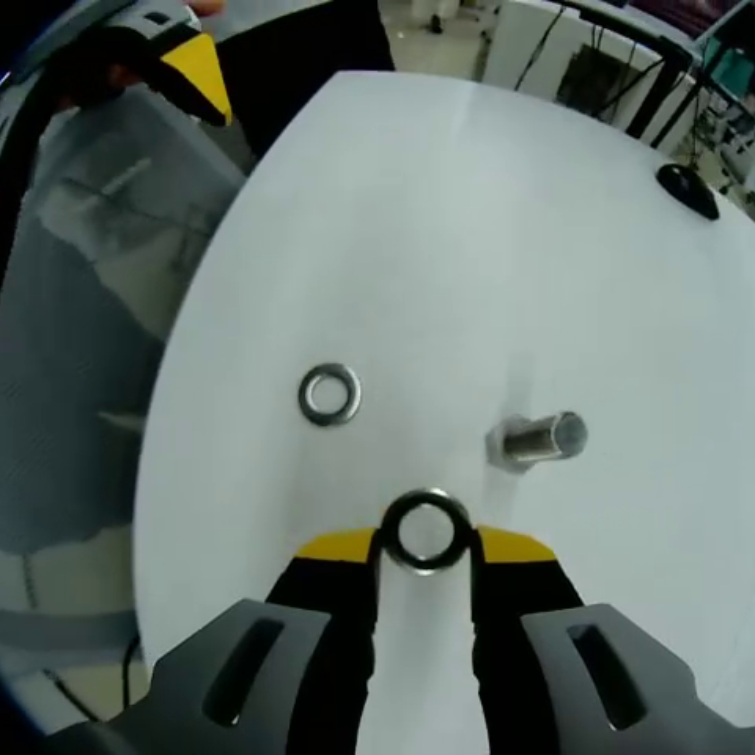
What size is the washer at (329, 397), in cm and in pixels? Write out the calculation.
Physical size ≈ 3.5 cm
Opposite edges: (329, 364), (329, 425)
Size in the image = 425 − 364 = 61 px
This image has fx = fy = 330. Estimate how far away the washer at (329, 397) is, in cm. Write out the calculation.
Distance from the camera = focal length × physical size / size in the image = 330 × 3.5 / 61 = 18.9 cm
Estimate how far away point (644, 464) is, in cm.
18.3
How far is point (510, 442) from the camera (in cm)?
16.5
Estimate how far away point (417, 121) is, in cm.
24.8
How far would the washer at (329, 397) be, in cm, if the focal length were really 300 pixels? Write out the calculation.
Distance from the camera = focal length × physical size / size in the image = 300 × 3.5 / 61 = 17.2 cm
